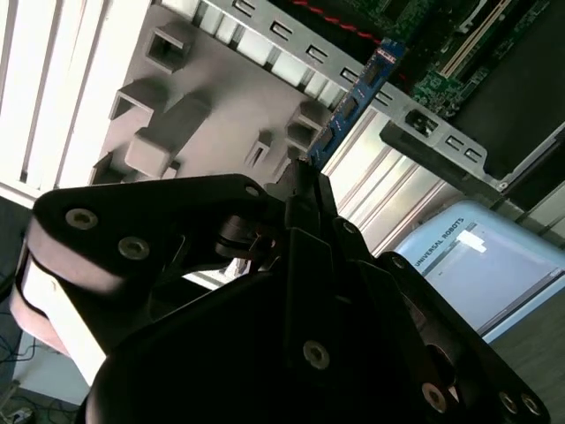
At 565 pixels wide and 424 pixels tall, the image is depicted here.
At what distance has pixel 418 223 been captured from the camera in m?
0.415

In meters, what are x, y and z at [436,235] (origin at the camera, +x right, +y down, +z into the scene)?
(0.178, 0.030, 0.400)

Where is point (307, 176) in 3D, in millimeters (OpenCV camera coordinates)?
(11, -14, 151)

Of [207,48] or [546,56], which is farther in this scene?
[207,48]

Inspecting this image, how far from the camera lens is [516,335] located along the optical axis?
5.852ft

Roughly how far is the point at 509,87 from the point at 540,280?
292 mm

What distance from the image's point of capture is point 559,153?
0.685 feet

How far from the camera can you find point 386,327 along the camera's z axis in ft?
0.266

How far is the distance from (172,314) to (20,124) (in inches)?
17.46

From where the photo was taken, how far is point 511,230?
400 millimetres

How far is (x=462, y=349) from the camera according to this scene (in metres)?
0.098

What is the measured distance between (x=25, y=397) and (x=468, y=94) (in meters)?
2.839

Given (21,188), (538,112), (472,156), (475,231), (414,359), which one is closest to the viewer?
(414,359)

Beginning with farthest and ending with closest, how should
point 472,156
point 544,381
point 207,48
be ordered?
point 544,381 > point 207,48 > point 472,156

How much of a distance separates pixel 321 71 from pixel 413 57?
0.145 meters

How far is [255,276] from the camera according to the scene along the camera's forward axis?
8.8 centimetres

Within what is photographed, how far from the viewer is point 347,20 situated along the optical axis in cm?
18.6

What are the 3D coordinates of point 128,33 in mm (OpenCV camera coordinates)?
(-150, -173, 340)

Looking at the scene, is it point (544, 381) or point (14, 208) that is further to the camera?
point (544, 381)

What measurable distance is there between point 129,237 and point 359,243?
0.255 feet

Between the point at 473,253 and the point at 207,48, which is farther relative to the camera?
the point at 473,253

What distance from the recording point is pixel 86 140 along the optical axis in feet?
1.321

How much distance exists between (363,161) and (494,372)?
0.327 metres
